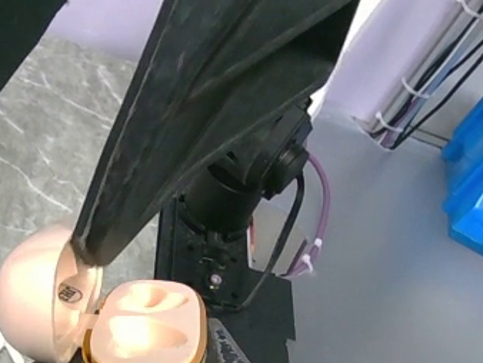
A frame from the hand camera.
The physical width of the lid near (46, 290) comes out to 0.019 metres.
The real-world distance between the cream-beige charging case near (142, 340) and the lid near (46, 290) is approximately 0.021 metres.
